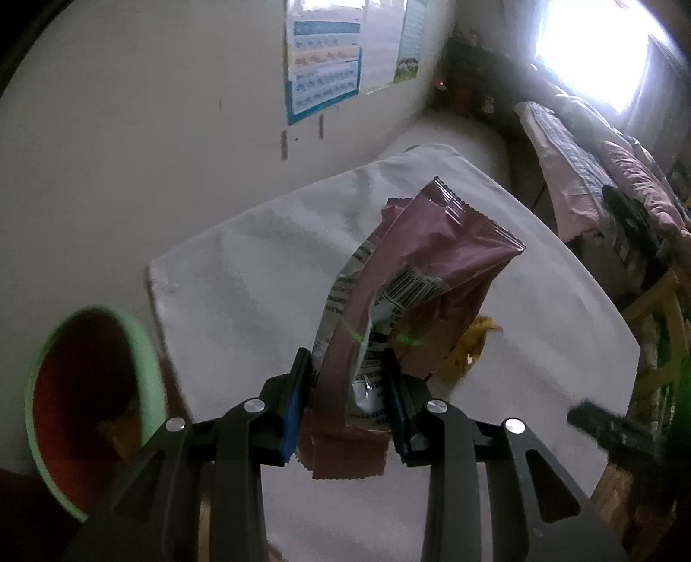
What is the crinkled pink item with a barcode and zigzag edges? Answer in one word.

Wrapper

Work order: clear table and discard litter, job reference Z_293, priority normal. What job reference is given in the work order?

The job reference is Z_293.

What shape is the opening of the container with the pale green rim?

Round, seen as an oval

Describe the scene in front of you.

Your black gripper is holding a piece of packaging above a table covered with a pale cloth. An open container sits to the left, and printed sheets hang on the wall behind. A bright window lights some bedding in the upper right.

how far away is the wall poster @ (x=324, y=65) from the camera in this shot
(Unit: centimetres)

About 52.2 centimeters from the camera.

